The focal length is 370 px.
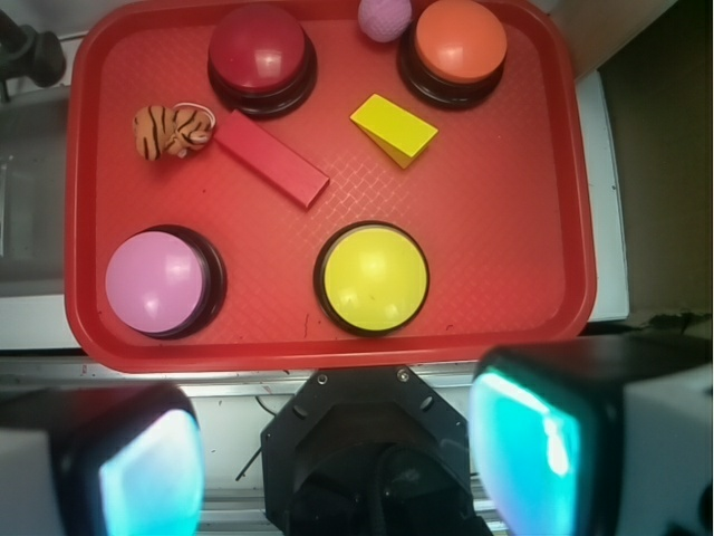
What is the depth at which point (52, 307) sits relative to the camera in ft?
0.924

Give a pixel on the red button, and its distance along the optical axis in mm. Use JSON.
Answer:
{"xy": [261, 47], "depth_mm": 257}

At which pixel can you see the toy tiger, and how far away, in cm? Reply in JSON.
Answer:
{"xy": [171, 128], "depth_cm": 25.6}

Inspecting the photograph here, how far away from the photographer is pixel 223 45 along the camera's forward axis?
0.258 metres

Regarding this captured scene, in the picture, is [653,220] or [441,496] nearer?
[441,496]

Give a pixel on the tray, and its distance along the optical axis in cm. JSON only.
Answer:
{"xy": [536, 280], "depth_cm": 29.2}

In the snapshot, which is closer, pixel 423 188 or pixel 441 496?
pixel 441 496

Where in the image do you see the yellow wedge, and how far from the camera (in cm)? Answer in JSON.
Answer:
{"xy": [394, 128], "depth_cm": 27.7}

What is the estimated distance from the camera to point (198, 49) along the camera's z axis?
0.290m

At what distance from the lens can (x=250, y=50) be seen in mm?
257

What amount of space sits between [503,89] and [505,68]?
20mm

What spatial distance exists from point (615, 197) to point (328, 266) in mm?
259

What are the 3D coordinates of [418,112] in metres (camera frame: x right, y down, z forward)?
(0.065, -0.131, 0.295)

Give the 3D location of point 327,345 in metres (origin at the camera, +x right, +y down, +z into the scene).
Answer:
(-0.009, 0.054, 0.278)

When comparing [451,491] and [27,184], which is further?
[27,184]

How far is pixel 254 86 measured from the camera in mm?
261

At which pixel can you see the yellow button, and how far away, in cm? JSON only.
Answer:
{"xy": [370, 278], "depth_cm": 25.2}

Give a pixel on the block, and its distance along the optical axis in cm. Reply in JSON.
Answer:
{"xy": [270, 159], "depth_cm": 27.2}

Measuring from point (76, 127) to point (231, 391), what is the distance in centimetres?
23.9

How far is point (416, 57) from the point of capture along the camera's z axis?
0.273 m

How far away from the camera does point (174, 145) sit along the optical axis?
25.8 centimetres

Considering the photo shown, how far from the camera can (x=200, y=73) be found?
0.289 metres

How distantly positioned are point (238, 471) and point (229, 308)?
12.7 centimetres
